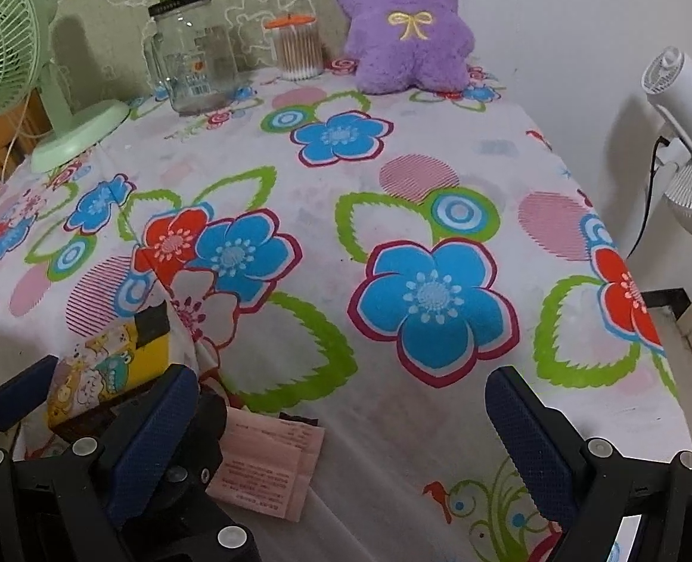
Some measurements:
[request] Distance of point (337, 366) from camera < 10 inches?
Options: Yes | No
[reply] Yes
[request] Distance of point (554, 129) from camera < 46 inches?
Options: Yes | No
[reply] Yes
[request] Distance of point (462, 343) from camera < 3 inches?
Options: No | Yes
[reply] No
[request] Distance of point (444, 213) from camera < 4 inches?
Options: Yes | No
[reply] No
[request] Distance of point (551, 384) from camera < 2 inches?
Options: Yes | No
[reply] No
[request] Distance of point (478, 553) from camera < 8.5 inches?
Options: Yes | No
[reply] Yes
